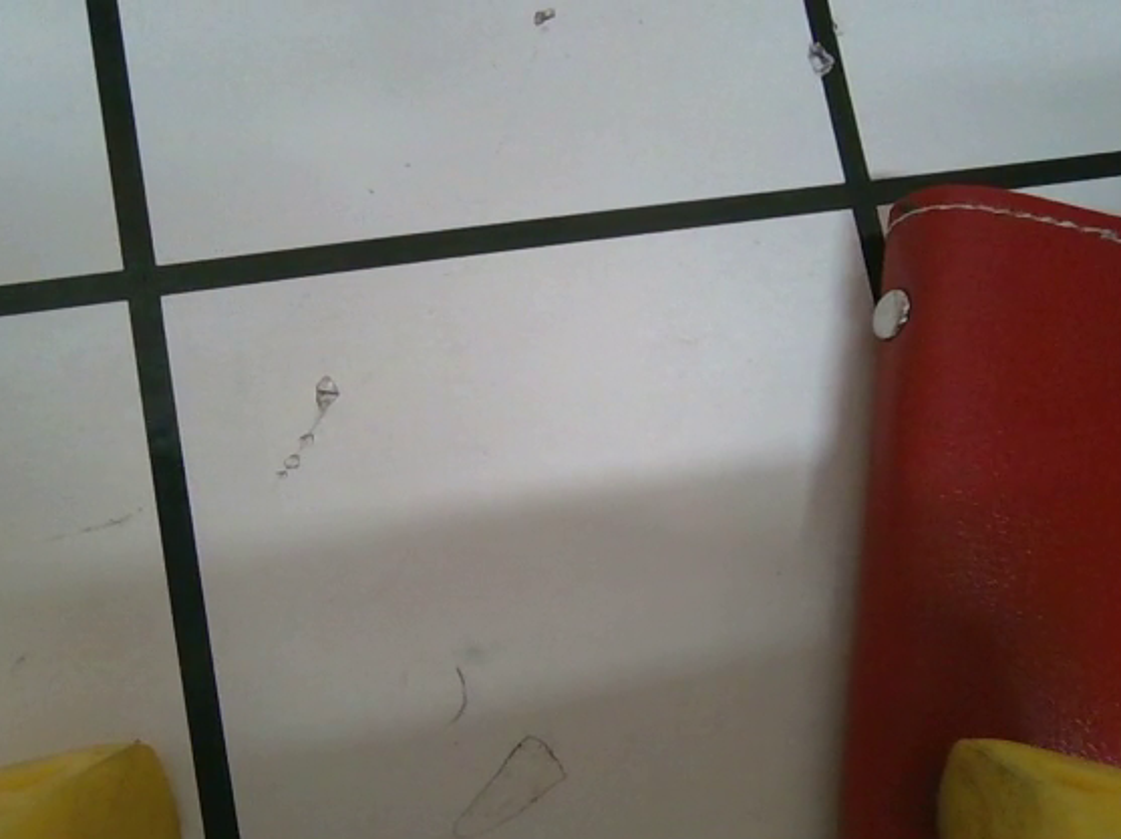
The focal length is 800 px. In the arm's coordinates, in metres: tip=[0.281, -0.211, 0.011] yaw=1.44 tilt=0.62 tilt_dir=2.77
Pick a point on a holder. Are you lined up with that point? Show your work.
Holder: pixel (1023, 504)
Going straight down, the gripper lands at: (539, 767)
Offset right in the picture ≈ 0.060 m
Offset up in the picture ≈ 0.033 m
Picture right, in the arm's axes = (cos(yaw), sin(yaw)) = (cos(1.44), sin(1.44)) = (0.130, 0.991)
Picture up, in the arm's axes = (-sin(yaw), cos(yaw)) = (-0.991, 0.130)
Move = offset right * picture right + offset up * picture up = 0.060 * (0.130, 0.991) + 0.033 * (-0.991, 0.130) = (-0.025, 0.064) m
New position = tip + move = (0.281, -0.211) + (-0.025, 0.064) = (0.256, -0.147) m
Distance to move = sqrt((-0.025)^2 + 0.064^2) = 0.069 m
Lined up (within 0.02 m)? 0.069 >= 0.02, so no
